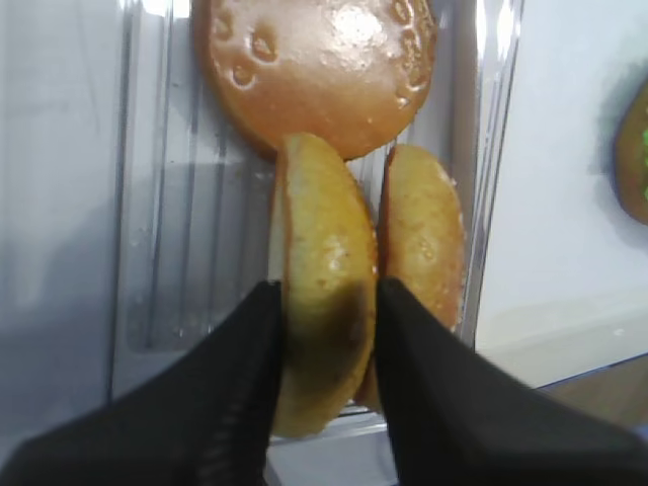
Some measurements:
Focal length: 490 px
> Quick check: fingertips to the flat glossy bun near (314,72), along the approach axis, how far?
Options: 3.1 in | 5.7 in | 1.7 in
3.1 in
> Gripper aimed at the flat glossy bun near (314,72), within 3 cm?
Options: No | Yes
No
